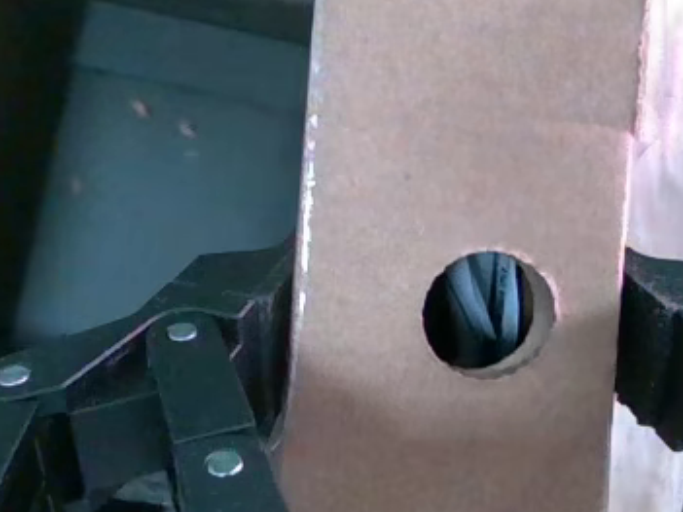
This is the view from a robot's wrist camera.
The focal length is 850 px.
**Question:** Depth estimate for point <139, 197>, please. [mm] Number only.
**Answer:** 518

**Question:** Estimate the camera's range to point <74, 86>. [mm] Number only.
**Answer:** 513

**Question:** Camera-to-point <14, 127> range? [mm] Number only.
**Answer:** 534

**Question:** I want to know how far point <135, 47> is from the camera. [mm] Number only.
**Answer:** 506

**Question:** Find the real distance, not the image one, between point <135, 201> and point <74, 86>. [mm] Number only.
**Answer:** 77

**Question:** From where this photo was taken, how far away is point <135, 201>? [mm] Number only.
**Answer:** 518

